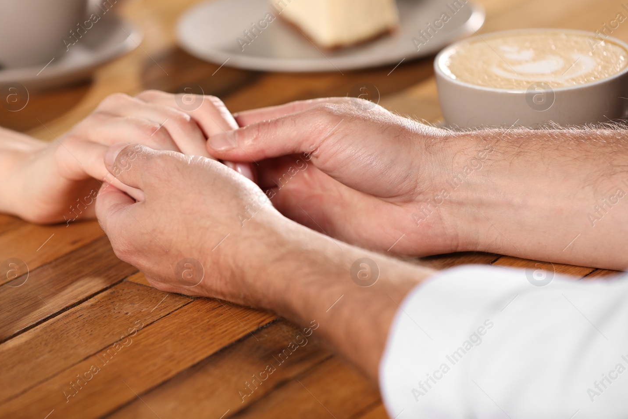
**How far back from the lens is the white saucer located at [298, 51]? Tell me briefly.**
Along the camera's viewing axis, the white saucer located at [298, 51] is 66.2 cm out.

